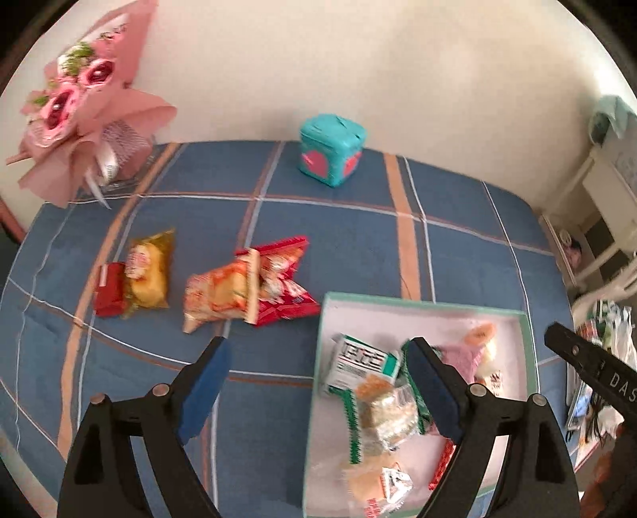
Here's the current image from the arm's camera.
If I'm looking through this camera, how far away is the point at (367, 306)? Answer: 24.9 cm
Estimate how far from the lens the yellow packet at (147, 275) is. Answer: 21.7 cm
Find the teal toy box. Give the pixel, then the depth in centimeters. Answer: (330, 150), 29.2 cm
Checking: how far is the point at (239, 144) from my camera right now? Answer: 38.7 cm
